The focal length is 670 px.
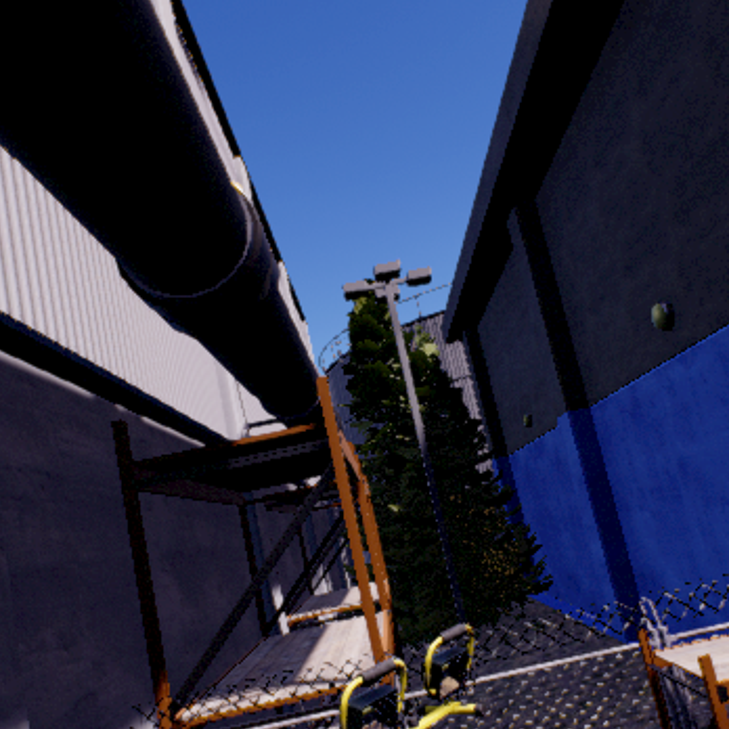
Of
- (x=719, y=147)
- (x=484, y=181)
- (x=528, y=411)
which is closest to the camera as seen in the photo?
(x=719, y=147)

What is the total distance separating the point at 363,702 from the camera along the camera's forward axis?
311 cm

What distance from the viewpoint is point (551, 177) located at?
570 inches

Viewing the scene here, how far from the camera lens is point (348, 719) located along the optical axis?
3.09 m

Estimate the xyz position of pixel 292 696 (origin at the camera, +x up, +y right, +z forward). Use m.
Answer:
(-2.60, -0.56, 4.99)

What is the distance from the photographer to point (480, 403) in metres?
25.1

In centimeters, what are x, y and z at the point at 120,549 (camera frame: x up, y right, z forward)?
(-154, -200, 542)

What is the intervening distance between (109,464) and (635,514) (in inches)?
426

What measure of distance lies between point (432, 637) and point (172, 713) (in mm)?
14091

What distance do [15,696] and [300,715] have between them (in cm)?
261

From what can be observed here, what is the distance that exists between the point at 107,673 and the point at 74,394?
2.12m

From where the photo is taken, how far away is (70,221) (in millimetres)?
6165

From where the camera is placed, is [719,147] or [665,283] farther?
[665,283]

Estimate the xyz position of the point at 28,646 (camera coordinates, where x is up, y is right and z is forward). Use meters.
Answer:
(-1.65, -1.95, 3.79)

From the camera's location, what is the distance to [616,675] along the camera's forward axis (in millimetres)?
11402

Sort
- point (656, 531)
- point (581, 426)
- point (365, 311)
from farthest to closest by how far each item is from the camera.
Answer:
point (365, 311) > point (581, 426) > point (656, 531)

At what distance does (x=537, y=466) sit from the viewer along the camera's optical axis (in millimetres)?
20316

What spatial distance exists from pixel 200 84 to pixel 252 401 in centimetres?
821

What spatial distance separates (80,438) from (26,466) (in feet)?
3.01

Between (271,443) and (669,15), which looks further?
(669,15)

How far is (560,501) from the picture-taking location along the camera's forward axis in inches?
726

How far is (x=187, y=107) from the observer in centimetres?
390

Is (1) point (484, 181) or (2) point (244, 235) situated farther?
(1) point (484, 181)
